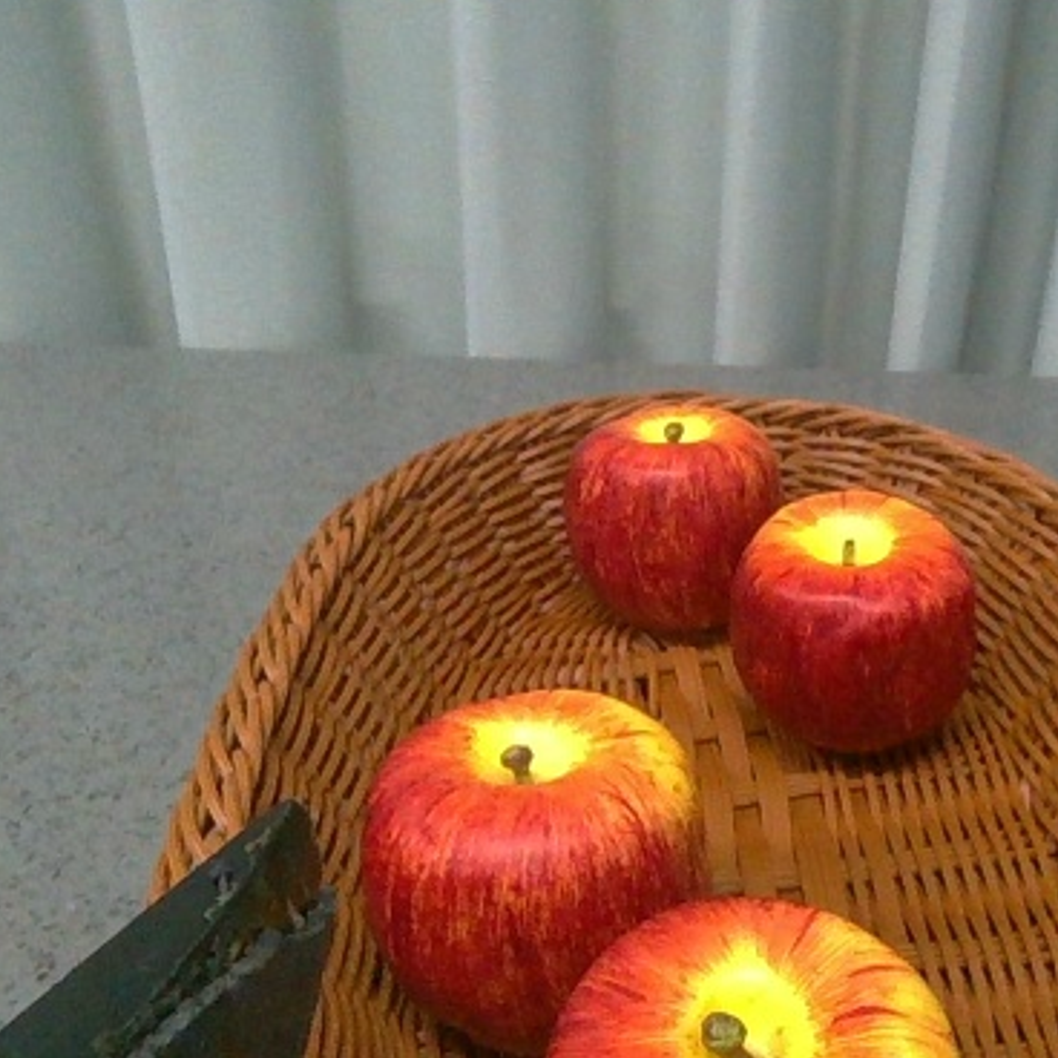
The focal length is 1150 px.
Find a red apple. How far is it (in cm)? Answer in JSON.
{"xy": [671, 484], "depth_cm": 34.5}
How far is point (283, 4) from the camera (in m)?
0.587
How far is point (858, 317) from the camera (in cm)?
67.7
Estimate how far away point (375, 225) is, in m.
0.668
